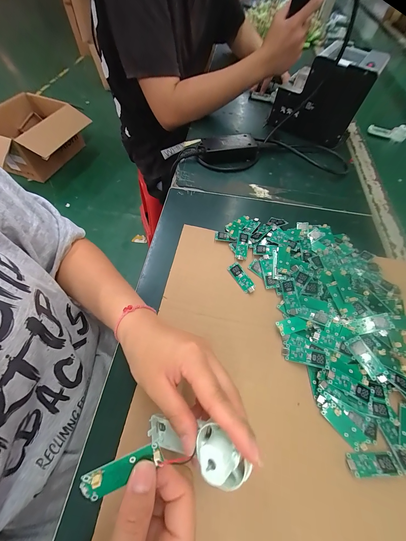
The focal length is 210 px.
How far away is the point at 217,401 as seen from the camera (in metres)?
0.14

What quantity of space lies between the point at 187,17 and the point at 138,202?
2.854 feet

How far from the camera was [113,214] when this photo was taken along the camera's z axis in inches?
50.44

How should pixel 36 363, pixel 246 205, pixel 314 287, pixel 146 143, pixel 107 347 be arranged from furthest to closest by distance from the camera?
pixel 146 143 → pixel 246 205 → pixel 107 347 → pixel 314 287 → pixel 36 363

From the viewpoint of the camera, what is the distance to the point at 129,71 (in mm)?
446

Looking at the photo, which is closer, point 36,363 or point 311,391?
point 36,363

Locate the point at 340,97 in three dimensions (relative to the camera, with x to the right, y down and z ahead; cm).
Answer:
(28.5, -35.8, 43.5)

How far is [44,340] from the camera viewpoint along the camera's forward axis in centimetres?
20.5

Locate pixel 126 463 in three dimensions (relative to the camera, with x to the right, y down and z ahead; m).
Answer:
(-0.051, 0.127, 0.138)

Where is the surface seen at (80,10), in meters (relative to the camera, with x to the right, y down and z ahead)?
(-0.804, -1.710, 1.383)

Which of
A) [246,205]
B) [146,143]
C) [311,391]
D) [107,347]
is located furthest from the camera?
[146,143]

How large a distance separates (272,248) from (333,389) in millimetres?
198

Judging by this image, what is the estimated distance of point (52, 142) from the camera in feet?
4.71

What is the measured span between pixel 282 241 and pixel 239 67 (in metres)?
0.43

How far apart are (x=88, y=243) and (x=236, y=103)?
0.55 meters

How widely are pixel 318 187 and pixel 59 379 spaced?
21.13 inches

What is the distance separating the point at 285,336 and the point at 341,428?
10.7 centimetres

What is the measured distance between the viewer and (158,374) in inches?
6.62

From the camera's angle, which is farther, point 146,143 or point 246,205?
point 146,143

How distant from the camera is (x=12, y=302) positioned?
17.6 centimetres

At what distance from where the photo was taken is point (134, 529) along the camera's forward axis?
0.12 metres

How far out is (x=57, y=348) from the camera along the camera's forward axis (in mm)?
221

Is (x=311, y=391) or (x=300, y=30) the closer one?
(x=311, y=391)
